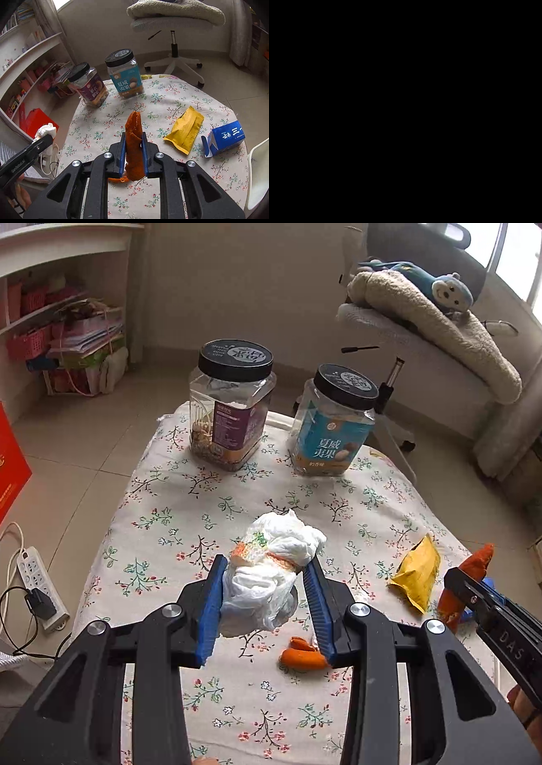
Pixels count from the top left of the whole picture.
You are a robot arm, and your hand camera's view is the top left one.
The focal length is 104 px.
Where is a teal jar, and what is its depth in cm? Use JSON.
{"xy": [125, 76], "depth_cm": 31.0}
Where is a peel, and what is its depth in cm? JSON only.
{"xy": [134, 145], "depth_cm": 10.5}
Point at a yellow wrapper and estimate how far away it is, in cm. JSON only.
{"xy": [185, 131], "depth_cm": 23.4}
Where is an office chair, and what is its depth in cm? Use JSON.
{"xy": [174, 25], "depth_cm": 35.3}
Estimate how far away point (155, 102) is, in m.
0.335
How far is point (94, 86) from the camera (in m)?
0.355
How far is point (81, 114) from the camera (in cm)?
40.0
